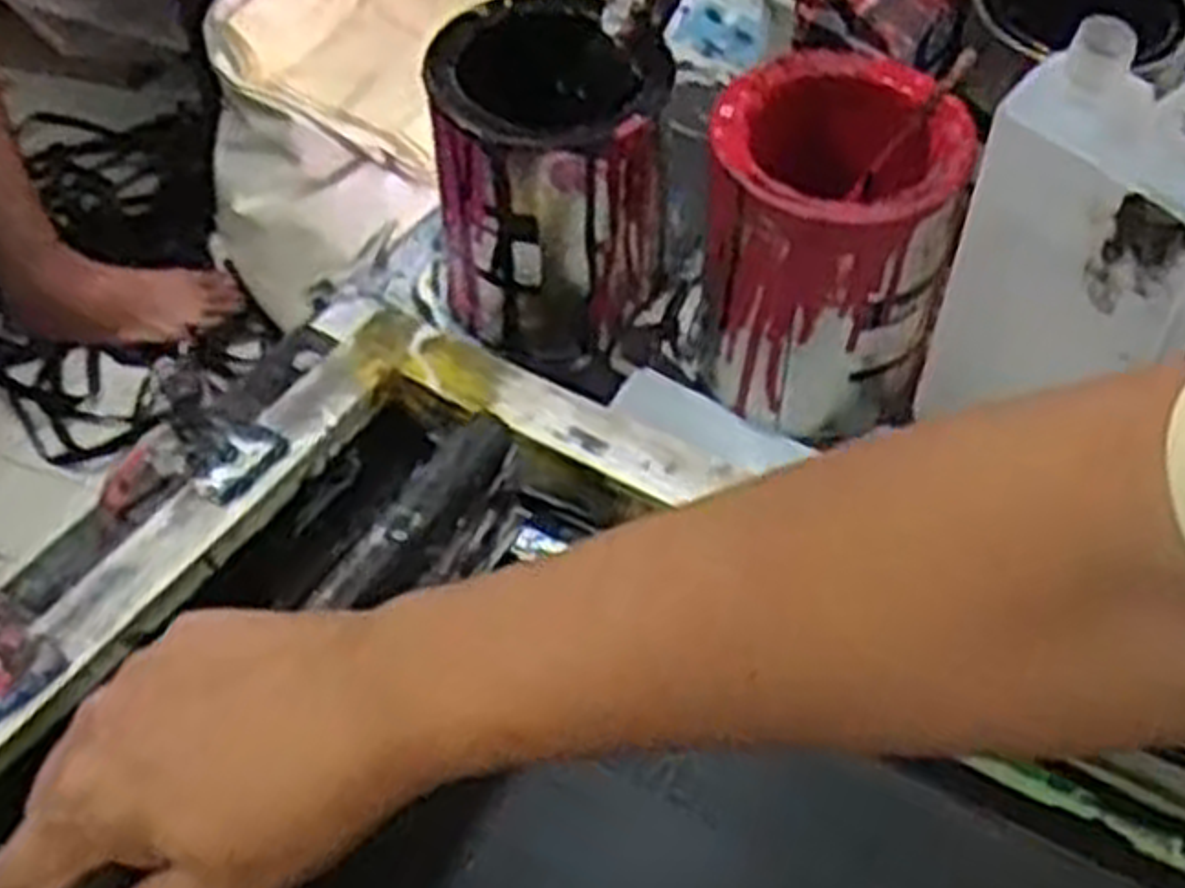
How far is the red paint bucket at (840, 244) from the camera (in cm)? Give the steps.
Endpoints: (840, 51), (840, 440)
Real span ≈ 17.6 cm
Span in pixels = 440 − 51 = 389 px
Focal length ≈ 1440 px
Depth = focal length × real span / span in pixels = 1440 × 17.6 / 389 = 65.2 cm
